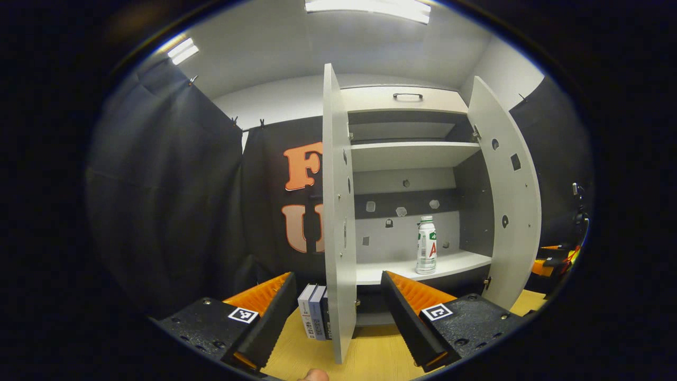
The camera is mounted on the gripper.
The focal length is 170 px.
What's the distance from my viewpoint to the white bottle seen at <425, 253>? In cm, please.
The depth is 41.3 cm.
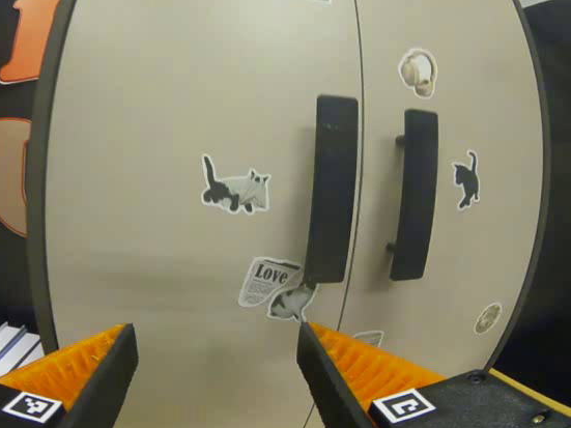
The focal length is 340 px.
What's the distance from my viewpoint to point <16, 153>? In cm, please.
The depth is 37.9 cm.
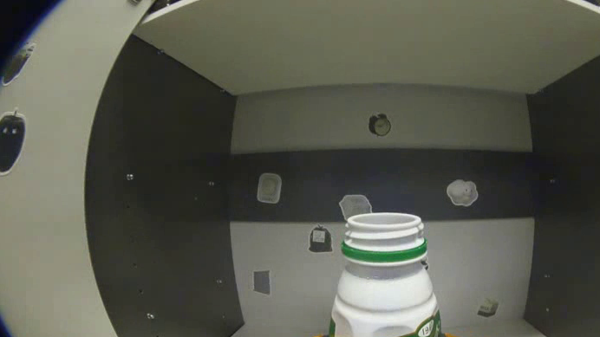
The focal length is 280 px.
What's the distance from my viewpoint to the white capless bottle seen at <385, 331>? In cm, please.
The depth is 8.3 cm.
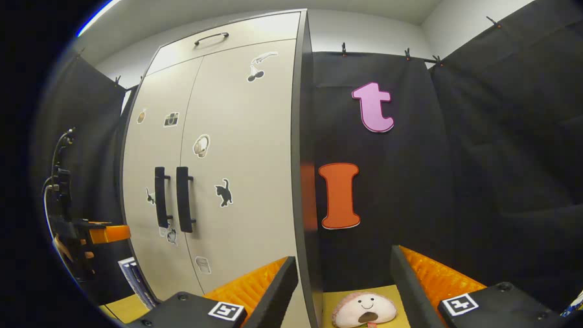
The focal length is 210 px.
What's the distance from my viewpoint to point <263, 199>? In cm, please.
The depth is 35.1 cm.
